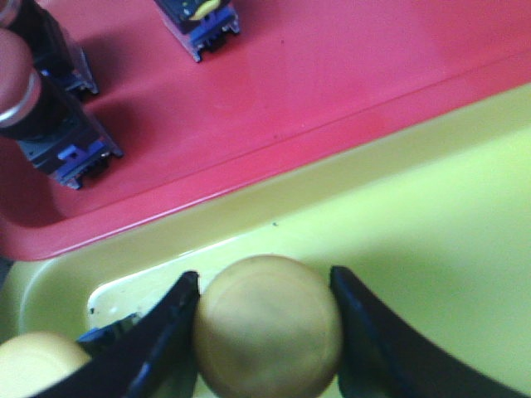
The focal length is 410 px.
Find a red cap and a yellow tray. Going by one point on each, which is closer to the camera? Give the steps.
Red cap: at (15, 53), depth ~ 14.3 cm
Yellow tray: at (423, 207), depth ~ 19.2 cm
Comparison: 14.3 < 19.2
Answer: red cap
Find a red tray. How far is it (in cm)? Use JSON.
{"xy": [318, 79], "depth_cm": 21.3}
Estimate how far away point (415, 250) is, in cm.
18.7
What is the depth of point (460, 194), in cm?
19.2
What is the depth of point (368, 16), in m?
0.221
